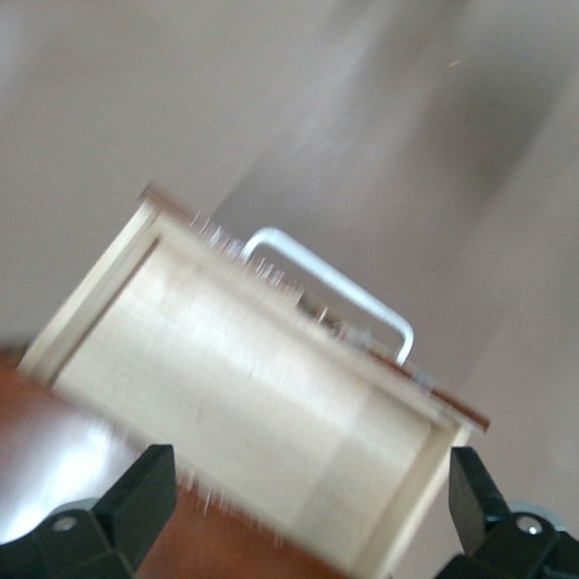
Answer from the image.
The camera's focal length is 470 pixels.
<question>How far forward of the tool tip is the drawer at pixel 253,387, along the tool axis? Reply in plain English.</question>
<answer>Looking down the gripper's axis, the fingertips are behind the drawer at pixel 253,387 by 235 millimetres.</answer>
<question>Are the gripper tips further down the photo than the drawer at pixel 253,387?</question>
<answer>Yes.</answer>
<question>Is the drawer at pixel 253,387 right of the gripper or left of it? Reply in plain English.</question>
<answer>To reach the drawer at pixel 253,387, the hand has to go left.</answer>
